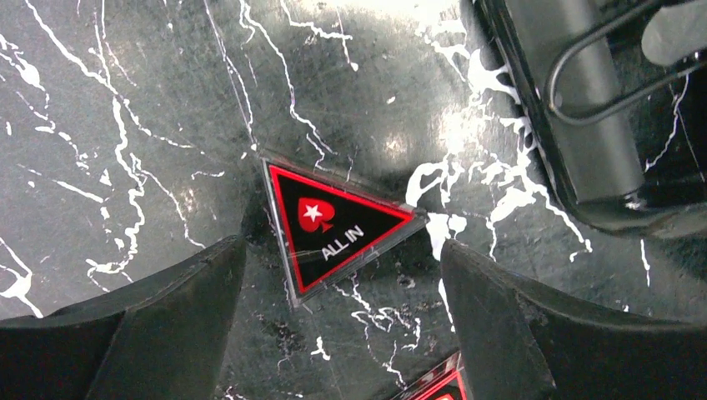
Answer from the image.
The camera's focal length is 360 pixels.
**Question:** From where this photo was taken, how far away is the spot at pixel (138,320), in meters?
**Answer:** 0.074 m

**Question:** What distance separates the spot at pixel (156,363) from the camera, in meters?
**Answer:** 0.081 m

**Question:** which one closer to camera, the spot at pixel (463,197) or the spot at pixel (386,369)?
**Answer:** The spot at pixel (463,197)

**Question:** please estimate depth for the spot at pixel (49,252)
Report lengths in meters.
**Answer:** 0.154 m

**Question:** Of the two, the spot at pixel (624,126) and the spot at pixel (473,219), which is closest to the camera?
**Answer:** The spot at pixel (624,126)

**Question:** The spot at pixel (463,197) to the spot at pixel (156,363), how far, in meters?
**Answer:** 0.120 m

